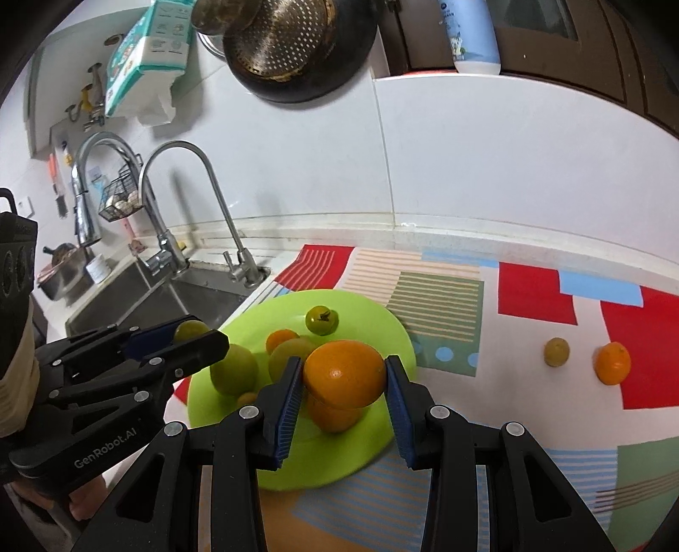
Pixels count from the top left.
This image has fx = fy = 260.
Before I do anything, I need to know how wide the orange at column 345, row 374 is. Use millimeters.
about 36 millimeters

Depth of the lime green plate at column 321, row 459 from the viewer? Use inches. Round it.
about 6 inches

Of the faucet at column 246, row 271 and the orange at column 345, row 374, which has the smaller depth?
the orange

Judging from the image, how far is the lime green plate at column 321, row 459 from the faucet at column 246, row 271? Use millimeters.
about 317 millimeters

